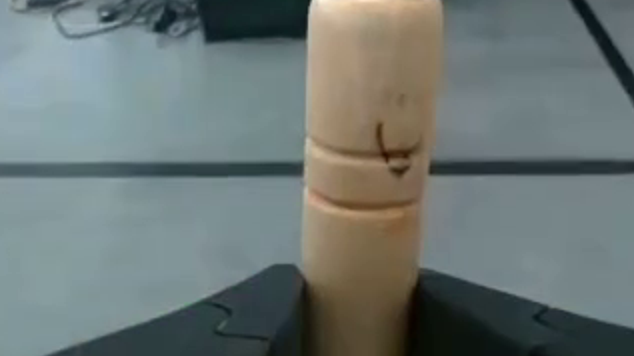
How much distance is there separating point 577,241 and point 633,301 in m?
0.220

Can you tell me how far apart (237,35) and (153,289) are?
1.377 meters

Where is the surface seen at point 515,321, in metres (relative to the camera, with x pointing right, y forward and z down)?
(0.022, 0.073, 0.016)

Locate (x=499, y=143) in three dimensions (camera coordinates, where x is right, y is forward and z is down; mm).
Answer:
(572, 2078, -110)

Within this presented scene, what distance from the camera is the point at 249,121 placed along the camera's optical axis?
2218 millimetres

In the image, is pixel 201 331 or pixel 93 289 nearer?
pixel 201 331

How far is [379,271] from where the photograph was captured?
9.3 centimetres

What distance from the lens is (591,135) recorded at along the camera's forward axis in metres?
2.091

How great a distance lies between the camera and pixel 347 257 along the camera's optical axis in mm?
92

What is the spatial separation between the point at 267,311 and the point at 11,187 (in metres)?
2.130

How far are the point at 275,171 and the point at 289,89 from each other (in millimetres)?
473

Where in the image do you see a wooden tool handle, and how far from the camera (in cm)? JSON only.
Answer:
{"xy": [367, 203], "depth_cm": 9.0}

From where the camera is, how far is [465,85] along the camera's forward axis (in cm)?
235.3

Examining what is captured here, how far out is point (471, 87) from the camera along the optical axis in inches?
92.14

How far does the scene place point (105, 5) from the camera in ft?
9.759

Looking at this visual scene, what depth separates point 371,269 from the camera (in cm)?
9.3

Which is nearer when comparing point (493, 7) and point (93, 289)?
point (93, 289)

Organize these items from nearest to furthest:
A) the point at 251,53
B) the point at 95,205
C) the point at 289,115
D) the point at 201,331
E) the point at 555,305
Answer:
the point at 201,331 < the point at 555,305 < the point at 95,205 < the point at 289,115 < the point at 251,53
